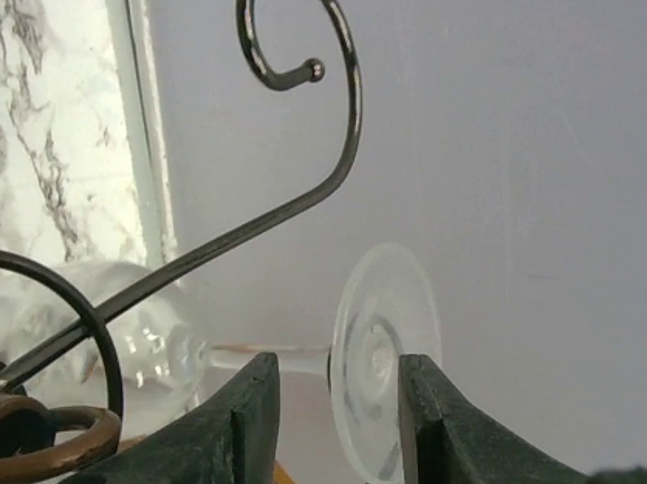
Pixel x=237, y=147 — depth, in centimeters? ~52.4 cm
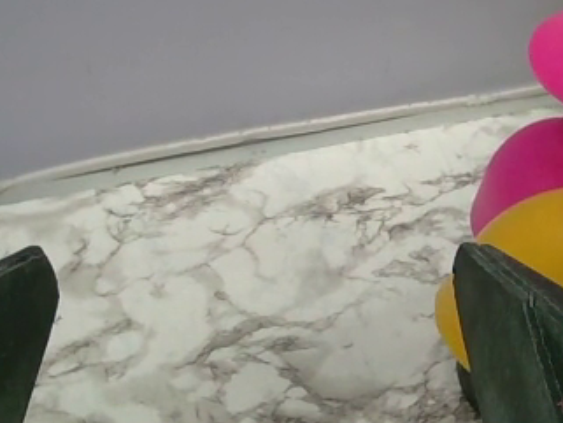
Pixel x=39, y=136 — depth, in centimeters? ~72.3 cm
